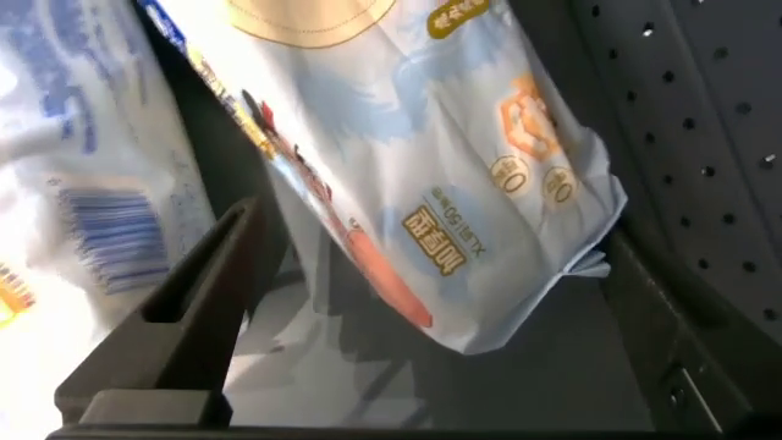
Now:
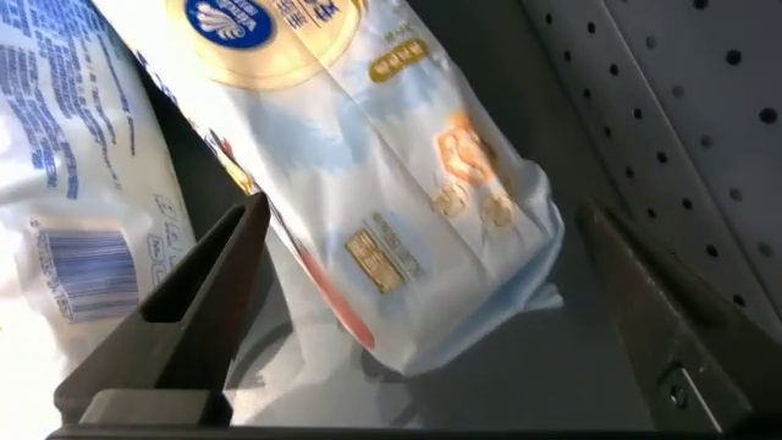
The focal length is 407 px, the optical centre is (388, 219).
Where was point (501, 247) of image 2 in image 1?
[561, 224]
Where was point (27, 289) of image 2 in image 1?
[55, 255]
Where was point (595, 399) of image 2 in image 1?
[594, 361]
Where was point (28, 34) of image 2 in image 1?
out of view
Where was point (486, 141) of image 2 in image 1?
[549, 108]
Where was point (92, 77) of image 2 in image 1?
[93, 10]
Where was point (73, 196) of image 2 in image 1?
[91, 150]
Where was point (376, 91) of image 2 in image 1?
[435, 49]
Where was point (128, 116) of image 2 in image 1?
[135, 59]
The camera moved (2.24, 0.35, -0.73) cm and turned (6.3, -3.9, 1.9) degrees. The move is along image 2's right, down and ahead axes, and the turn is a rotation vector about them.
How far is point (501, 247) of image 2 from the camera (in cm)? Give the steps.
Same point in image 1: (561, 224)
Lens distortion: small
Corrected for the turn = (561, 224) rotated by (-6.3, 3.9, -1.9) degrees = (597, 263)
Shift in x = 597 - 501 = 96 px
Pixels from centre = 597 - 388 = 209 px
Depth = (focal length × move right - pixels from centre × move ahead) / shift = (407 × 2.24 - 209 × (-0.73)) / 96 = (911.68 - (-152.57)) / 96 = 1064.25 / 96 = 11.1 cm
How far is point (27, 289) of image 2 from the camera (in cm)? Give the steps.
Same point in image 1: (55, 255)
Lens distortion: small
Corrected for the turn = (55, 255) rotated by (-6.3, 3.9, -1.9) degrees = (96, 308)
Shift in x = 96 - 27 = 69 px
Pixels from centre = 96 - 388 = -292 px
Depth = (focal length × move right - pixels from centre × move ahead) / shift = (407 × 2.24 - (-292) × (-0.73)) / 69 = (911.68 - 213.16) / 69 = 698.52 / 69 = 10.1 cm
